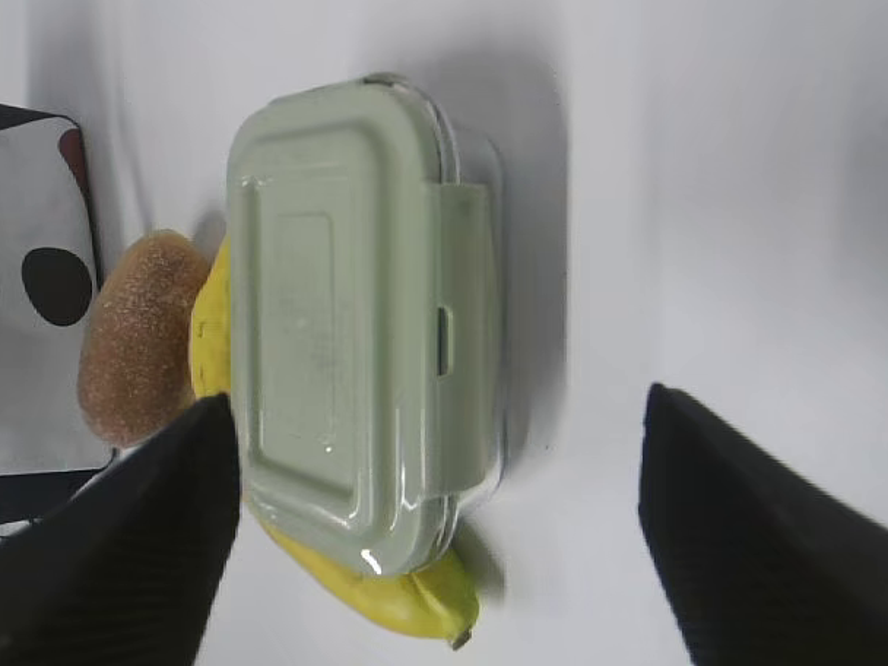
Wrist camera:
1. Should a planner that only sees the left half of the picture be able to grasp the bread @ (135,384)?
yes
2. Reading the picture as a north-up map, is the banana @ (433,603) further north than the bread @ (135,384)?
no
3. Sliding the bread @ (135,384) straight sideways in the image until it meets the banana @ (433,603), which direction would it travel: left or right?
right
